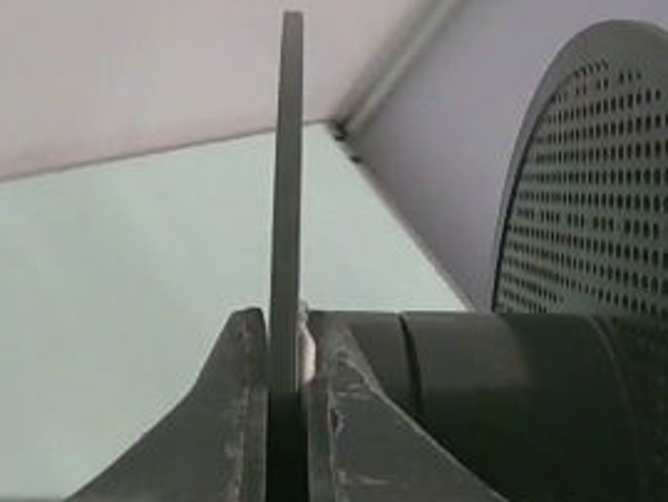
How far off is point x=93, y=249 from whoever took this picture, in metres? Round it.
0.73 m
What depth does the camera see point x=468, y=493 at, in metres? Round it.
0.08 m
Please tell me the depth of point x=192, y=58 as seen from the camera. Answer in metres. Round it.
0.76 m
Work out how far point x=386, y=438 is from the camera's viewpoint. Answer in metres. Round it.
0.10 m
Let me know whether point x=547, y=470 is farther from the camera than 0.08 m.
Yes
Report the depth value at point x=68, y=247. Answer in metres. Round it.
0.72 m
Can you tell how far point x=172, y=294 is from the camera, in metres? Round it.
0.74 m
